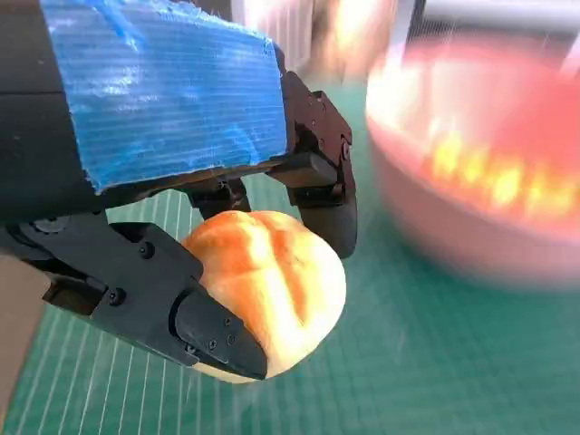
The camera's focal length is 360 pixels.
Give the depth of point column 521, row 360 relative to the camera.

8.1 in

Checking: how far is point column 544, row 89 from my camera right now?

10.3 in

How far away from the viewer does point column 513, row 62 sit?

10.4 in

Camera-to-point column 439, row 384 range?

7.7 in

From the camera, how far is point column 117, row 419?

7.1 in

From this vantage point, how far off is point column 517, row 113?

10.7 in

Now find how far point column 521, row 360 is from point column 439, row 384.

2.1 in

